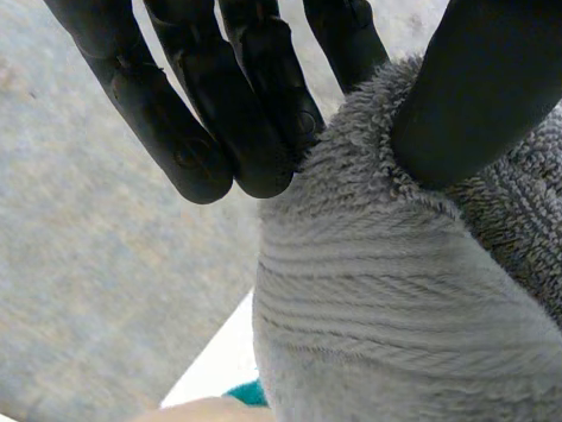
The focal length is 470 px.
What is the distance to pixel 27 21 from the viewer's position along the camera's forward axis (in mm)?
536

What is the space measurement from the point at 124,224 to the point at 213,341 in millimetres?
210

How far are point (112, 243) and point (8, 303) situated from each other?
134mm

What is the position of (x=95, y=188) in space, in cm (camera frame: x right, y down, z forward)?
(-22.8, -2.8, 59.2)

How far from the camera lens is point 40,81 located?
55.0cm

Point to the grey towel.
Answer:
[409, 316]

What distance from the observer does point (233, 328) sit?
66.2cm

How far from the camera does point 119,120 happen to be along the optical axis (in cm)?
58.8

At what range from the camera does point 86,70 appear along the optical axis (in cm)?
56.5

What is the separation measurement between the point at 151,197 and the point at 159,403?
293 millimetres

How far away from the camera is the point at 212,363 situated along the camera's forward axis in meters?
0.65

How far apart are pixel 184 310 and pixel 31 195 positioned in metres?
0.24

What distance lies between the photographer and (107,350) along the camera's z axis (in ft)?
2.07

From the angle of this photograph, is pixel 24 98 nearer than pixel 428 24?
Yes

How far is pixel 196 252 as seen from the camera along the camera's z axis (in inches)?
25.70

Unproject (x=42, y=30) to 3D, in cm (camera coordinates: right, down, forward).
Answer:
(-27.0, -20.5, 54.2)
